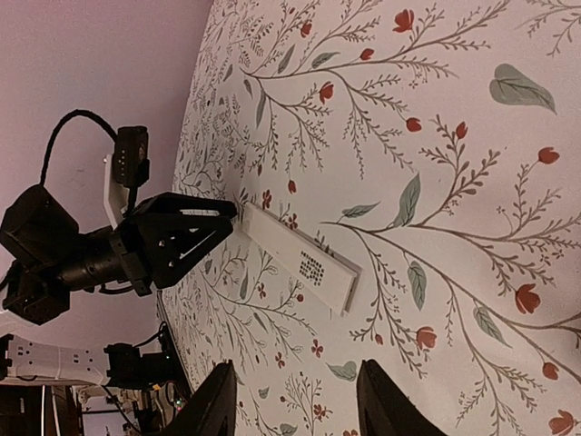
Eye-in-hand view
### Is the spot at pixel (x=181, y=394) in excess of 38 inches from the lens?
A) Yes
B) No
B) No

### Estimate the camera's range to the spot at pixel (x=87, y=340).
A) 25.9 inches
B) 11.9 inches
A) 25.9 inches

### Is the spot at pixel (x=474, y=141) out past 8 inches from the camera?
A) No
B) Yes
A) No

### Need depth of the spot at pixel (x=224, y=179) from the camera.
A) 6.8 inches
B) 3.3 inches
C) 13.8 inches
C) 13.8 inches

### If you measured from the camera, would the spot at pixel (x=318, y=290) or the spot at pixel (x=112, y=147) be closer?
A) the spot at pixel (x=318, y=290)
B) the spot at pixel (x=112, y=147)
A) the spot at pixel (x=318, y=290)

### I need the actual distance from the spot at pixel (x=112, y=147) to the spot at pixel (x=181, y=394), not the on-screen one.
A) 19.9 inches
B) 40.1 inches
A) 19.9 inches

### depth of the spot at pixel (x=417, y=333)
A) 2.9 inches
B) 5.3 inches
B) 5.3 inches

